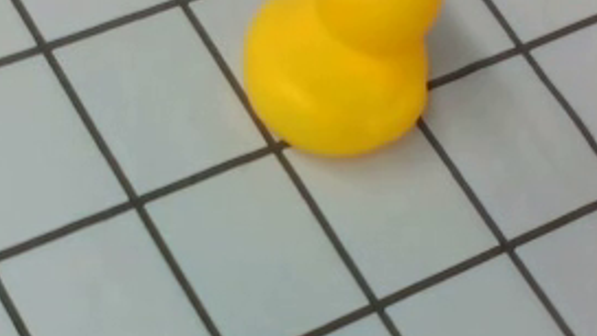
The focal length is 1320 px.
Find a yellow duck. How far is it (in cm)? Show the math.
Location: (336, 47)
Edge pixels: (254, 24), (425, 52)
Apparent size = √((425 − 254)² + (52 − 24)²) = 173 px
Physical size ≈ 5.1 cm
Depth = focal length × physical size ÷ apparent size = 1320 × 5.1 ÷ 173 = 38.9 cm
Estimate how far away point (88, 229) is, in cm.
37.8
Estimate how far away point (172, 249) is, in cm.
38.1
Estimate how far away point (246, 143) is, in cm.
40.2
